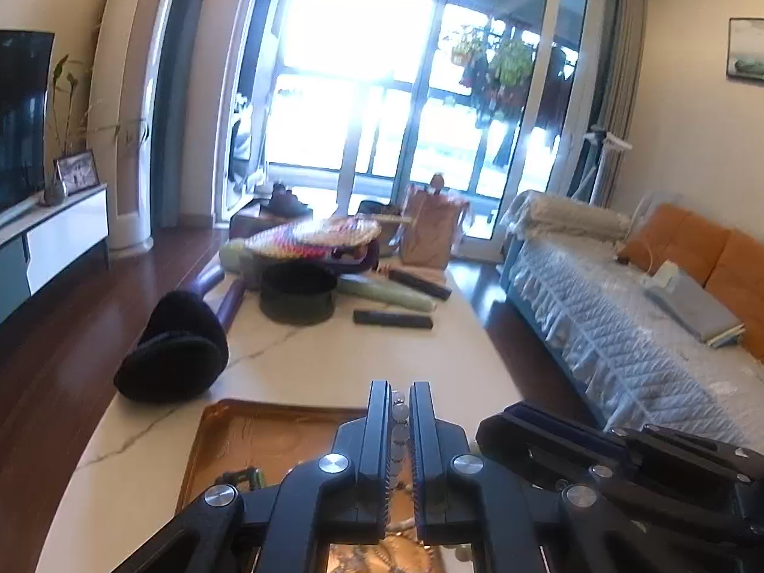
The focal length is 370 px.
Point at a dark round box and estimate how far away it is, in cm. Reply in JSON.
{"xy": [297, 293], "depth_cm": 61.8}
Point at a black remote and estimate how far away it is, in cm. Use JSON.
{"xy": [394, 318], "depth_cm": 68.2}
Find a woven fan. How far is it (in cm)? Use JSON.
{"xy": [315, 236], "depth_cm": 65.5}
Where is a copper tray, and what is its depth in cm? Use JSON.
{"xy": [252, 428], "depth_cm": 39.9}
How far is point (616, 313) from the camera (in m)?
1.021
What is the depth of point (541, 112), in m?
2.179
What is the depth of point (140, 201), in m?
1.469
